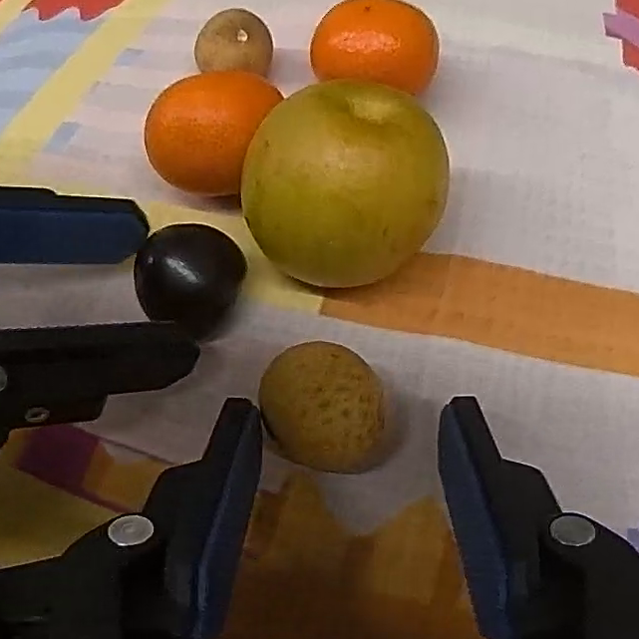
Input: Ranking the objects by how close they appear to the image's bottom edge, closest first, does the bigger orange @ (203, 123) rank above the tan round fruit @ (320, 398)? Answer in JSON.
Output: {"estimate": "no"}
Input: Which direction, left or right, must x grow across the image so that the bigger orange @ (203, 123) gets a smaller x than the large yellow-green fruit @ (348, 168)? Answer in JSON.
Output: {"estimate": "right"}
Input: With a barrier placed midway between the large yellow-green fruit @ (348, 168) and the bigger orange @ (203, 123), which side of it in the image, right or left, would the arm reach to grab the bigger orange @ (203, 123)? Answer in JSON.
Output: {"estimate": "left"}
